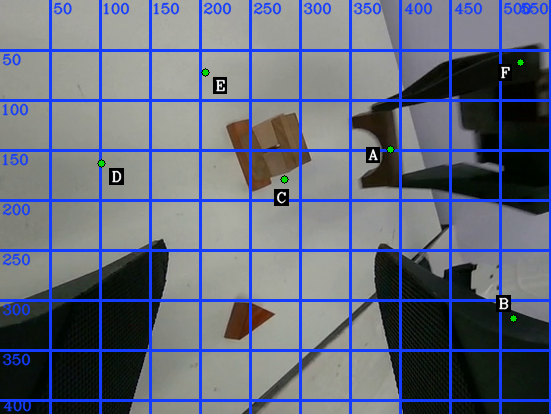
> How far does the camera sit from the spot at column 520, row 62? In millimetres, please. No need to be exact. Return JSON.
{"estimate_mm": 240}
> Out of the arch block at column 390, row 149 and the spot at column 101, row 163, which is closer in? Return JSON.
{"estimate": "arch block at column 390, row 149"}
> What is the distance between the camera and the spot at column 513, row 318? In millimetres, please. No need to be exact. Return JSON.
{"estimate_mm": 79}
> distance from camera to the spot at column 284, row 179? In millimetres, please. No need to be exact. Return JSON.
{"estimate_mm": 547}
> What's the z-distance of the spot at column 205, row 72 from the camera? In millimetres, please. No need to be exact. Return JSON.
{"estimate_mm": 473}
